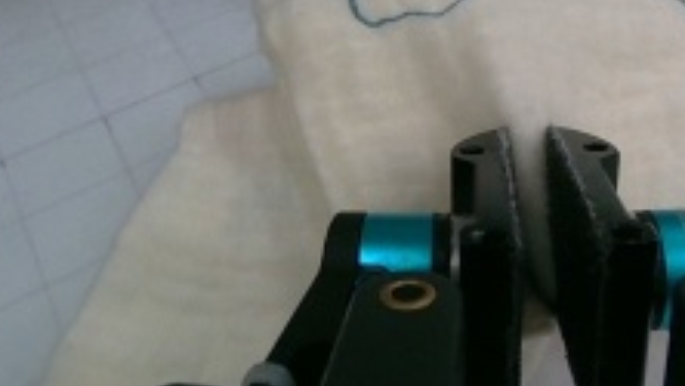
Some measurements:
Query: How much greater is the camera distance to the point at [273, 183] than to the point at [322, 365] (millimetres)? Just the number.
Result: 84
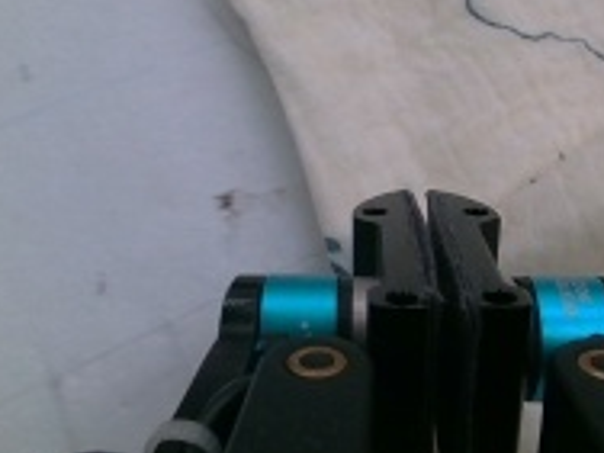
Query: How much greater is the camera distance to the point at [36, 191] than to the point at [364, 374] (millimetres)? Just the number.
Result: 70
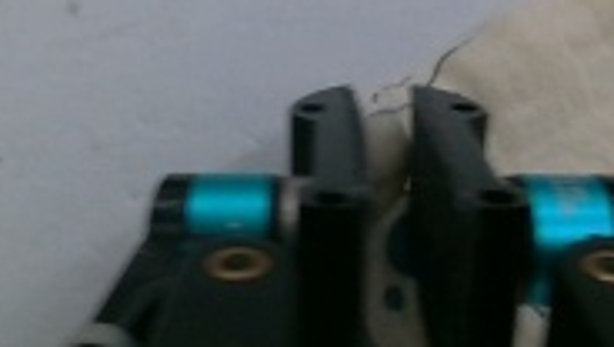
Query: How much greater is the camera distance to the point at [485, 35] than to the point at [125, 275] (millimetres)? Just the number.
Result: 50
